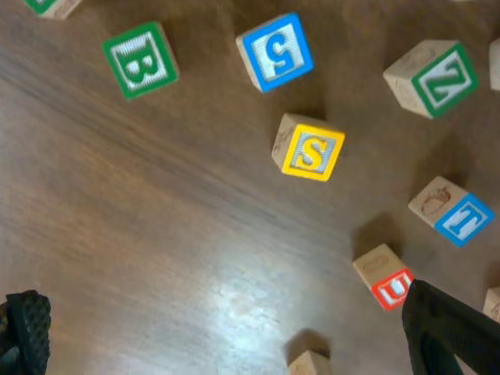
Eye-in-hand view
* **sideways offset of the cube at 431,78 from fingertips:** Right: 0.118m
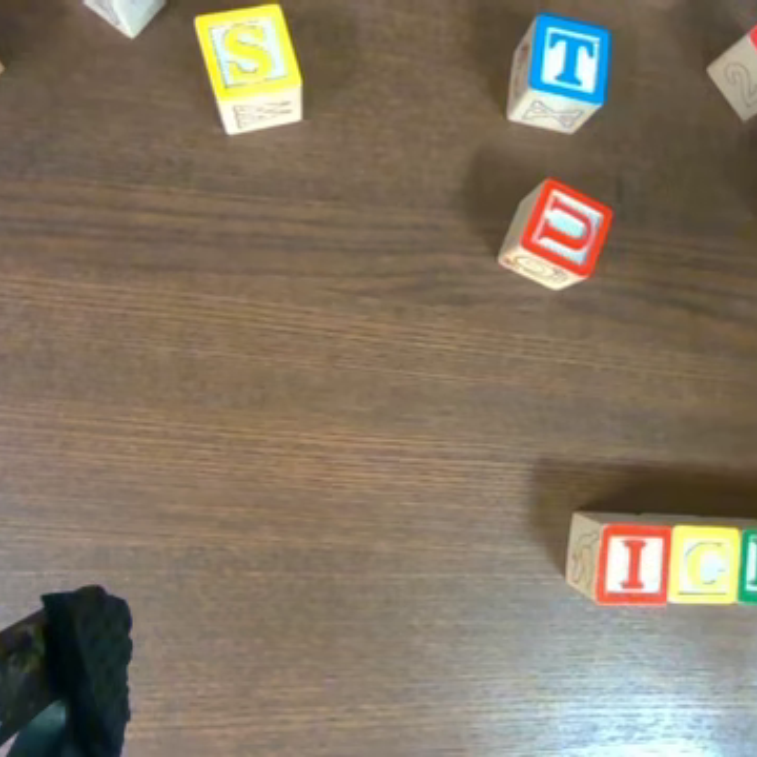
* **sideways offset of the cube at 242,34 from fingertips:** Left: 0.077m
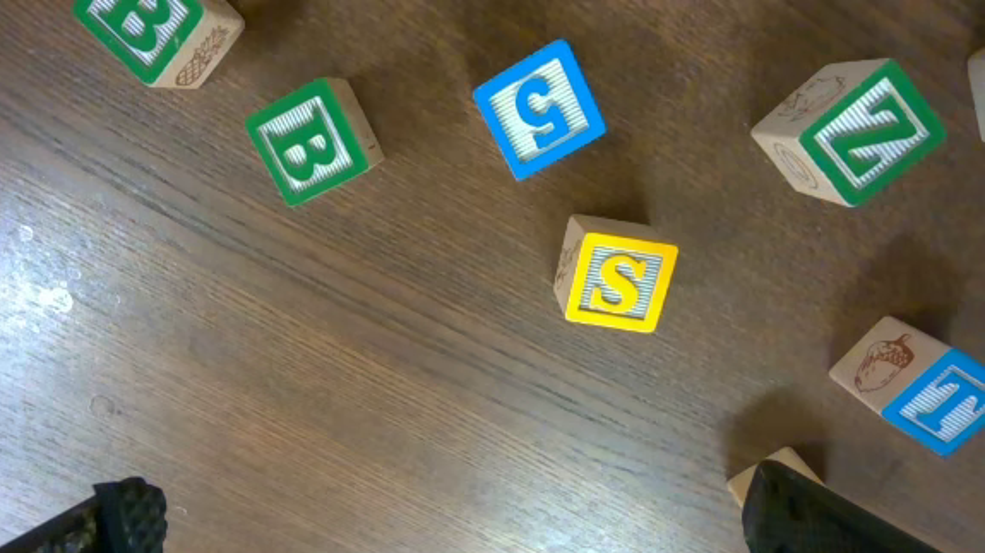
* **sideways offset of the cube at 850,130 from fingertips:** Right: 0.118m
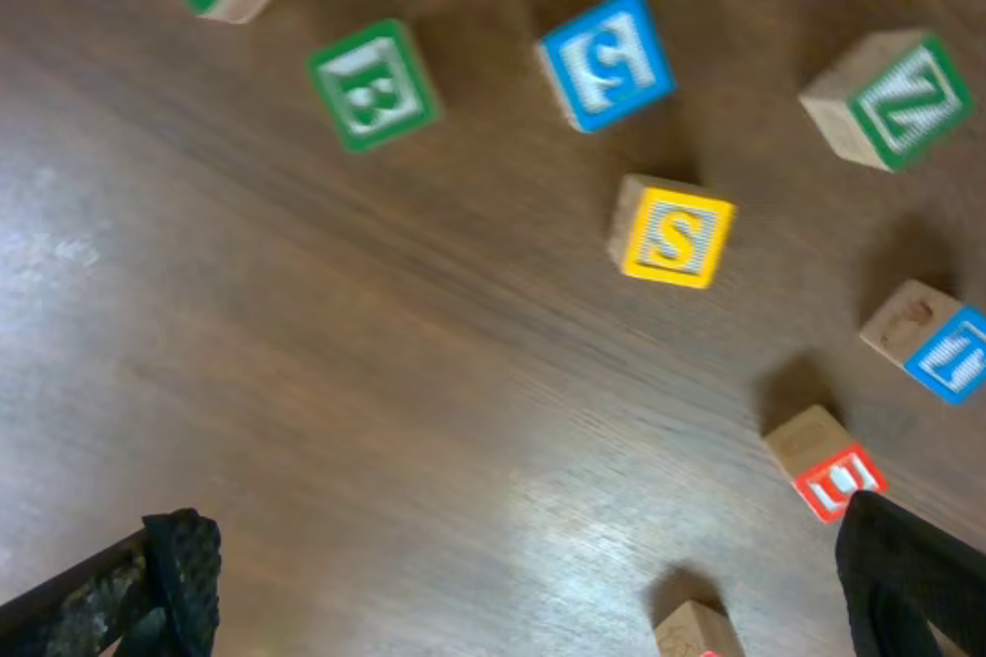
* **sideways offset of the cube at 888,101 from fingertips:** Right: 0.116m
